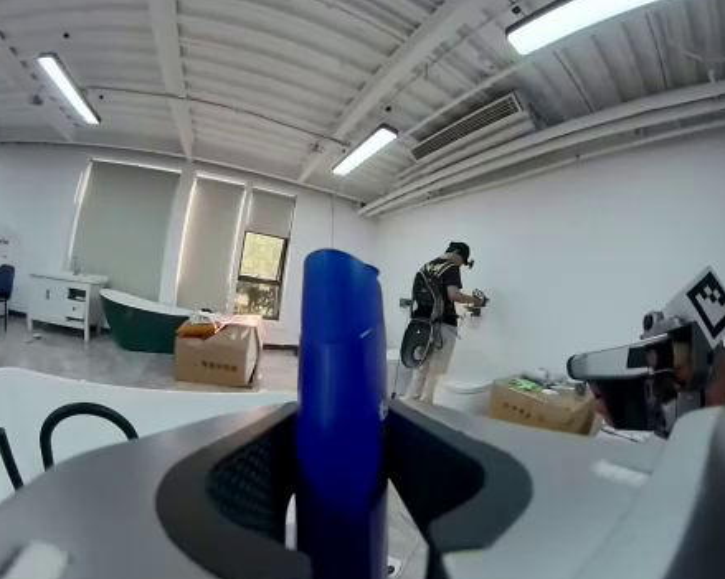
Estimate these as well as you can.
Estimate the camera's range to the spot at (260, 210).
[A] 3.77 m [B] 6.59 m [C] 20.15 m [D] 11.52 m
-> A
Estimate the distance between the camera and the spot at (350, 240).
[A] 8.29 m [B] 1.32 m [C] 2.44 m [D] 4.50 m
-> D
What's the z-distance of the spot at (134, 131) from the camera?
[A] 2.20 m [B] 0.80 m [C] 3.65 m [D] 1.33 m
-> A
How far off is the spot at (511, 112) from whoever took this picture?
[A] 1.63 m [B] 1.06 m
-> A
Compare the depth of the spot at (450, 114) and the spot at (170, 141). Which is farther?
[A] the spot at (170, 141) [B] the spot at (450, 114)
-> A
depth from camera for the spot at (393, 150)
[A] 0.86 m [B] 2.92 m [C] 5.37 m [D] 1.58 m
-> B
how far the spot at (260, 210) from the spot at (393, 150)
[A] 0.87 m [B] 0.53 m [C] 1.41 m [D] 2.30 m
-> D
